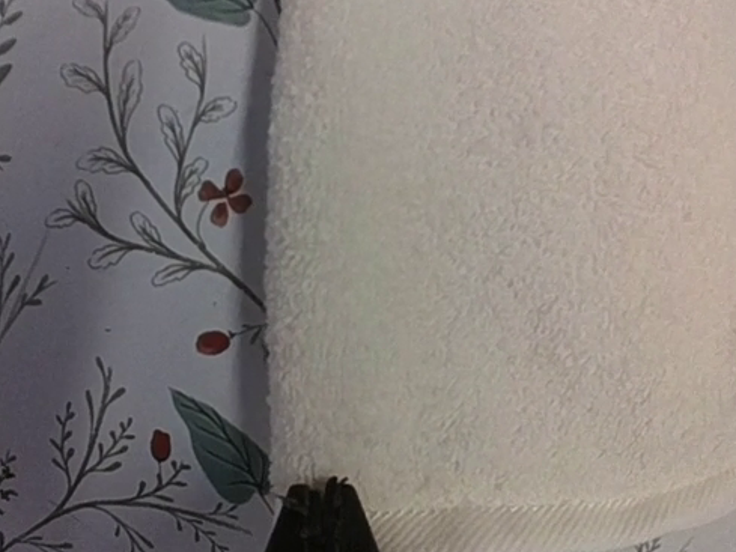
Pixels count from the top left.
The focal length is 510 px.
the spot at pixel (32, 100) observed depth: 108 mm
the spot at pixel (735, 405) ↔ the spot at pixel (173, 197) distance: 149 mm
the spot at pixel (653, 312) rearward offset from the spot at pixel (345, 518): 27 mm
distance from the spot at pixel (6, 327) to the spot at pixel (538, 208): 135 mm
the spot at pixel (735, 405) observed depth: 108 mm
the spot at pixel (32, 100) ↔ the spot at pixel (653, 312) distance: 163 mm
